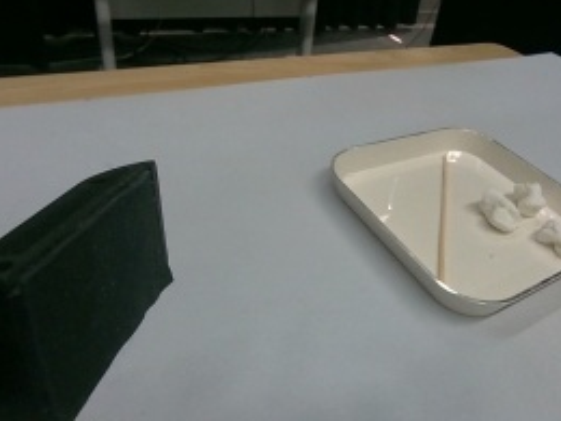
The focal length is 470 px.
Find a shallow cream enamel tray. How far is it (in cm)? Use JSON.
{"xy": [499, 264], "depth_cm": 28.0}
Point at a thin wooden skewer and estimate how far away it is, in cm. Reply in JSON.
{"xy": [443, 206], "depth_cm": 32.2}
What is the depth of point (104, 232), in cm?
6.8
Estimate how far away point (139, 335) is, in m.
0.207
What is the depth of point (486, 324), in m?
0.243
